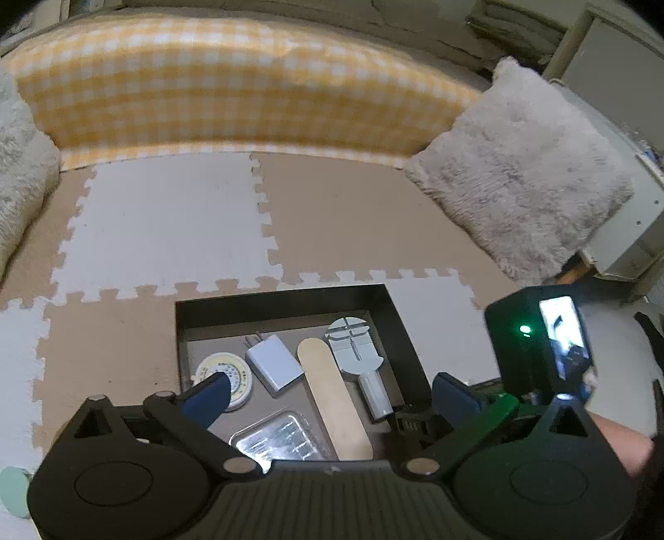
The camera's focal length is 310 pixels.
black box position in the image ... (282, 297)
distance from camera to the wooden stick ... 275 mm
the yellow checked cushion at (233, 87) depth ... 362 mm
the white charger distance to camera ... 264 mm
